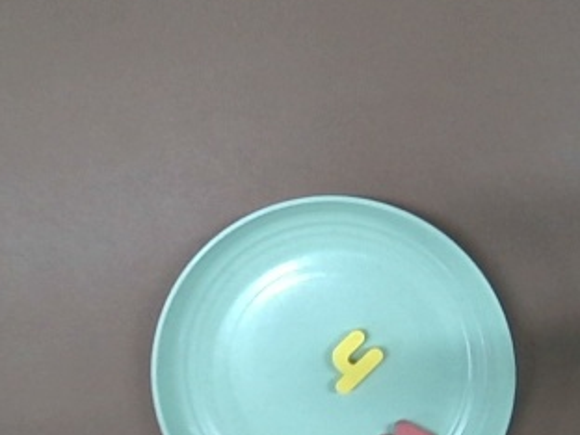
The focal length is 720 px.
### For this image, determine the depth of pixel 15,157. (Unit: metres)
0.431 m

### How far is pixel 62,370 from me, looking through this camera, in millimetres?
429 mm

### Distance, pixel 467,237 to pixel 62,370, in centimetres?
25.3 cm

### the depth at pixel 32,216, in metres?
0.430 m

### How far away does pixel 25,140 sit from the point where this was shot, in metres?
0.431 m

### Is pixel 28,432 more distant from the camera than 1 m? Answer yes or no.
no

